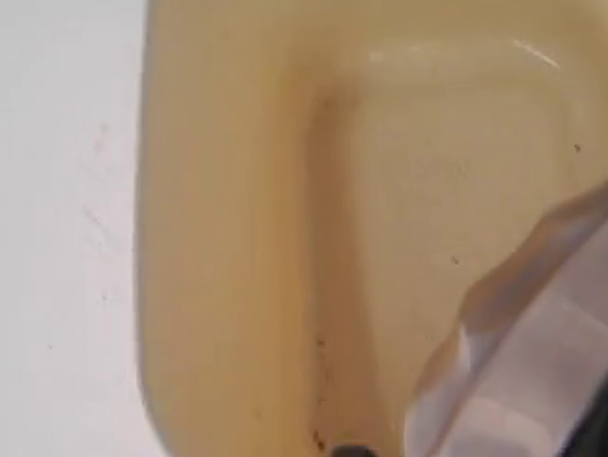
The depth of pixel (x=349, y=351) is 39.6 centimetres.
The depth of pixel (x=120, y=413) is 41.7 centimetres.
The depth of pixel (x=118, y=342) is 43.1 centimetres.
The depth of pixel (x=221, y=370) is 31.1 centimetres.
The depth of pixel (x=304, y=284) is 40.7 centimetres.
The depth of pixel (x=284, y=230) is 40.9 centimetres.
